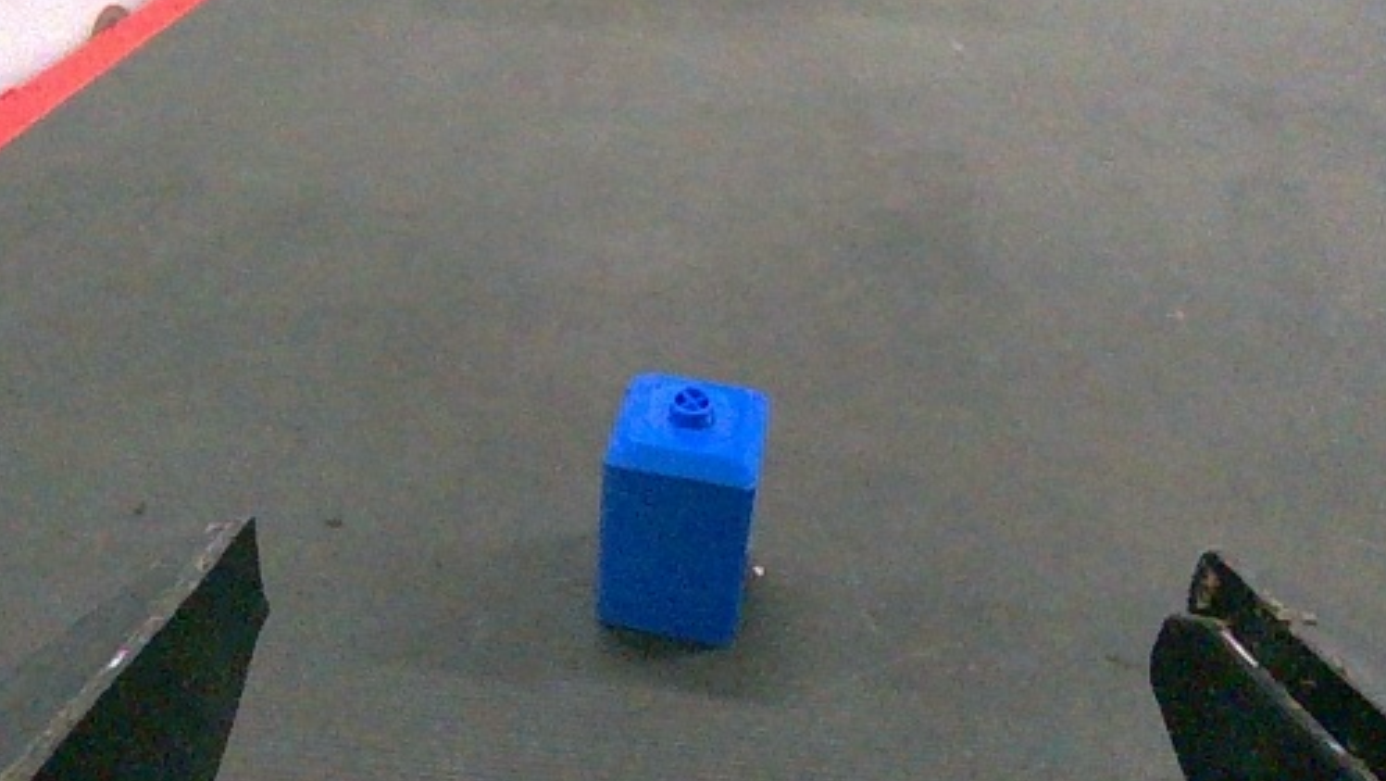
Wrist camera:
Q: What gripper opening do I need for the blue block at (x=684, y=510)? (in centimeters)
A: 4.6 cm
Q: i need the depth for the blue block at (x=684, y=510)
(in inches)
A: 13.0 in
